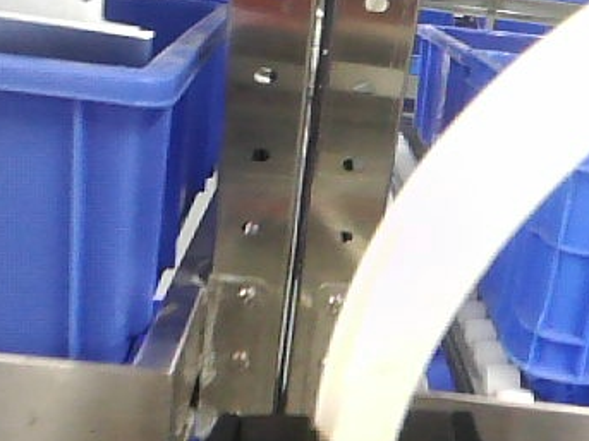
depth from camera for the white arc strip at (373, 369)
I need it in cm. From the lens, the white arc strip at (373, 369) is about 9.6 centimeters away.
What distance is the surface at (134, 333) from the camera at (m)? Relative to the camera, the surface at (134, 333) sits at a depth of 0.449 meters.
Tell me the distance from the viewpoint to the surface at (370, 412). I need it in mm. Measured from the camera, the surface at (370, 412) is 95 millimeters away.
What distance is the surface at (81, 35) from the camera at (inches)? Measured from the camera, the surface at (81, 35) is 17.1 inches away.
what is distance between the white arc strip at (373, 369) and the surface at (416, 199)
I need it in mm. The surface at (416, 199) lies at a distance from the white arc strip at (373, 369) of about 20 millimeters.
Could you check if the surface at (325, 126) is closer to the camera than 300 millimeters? no
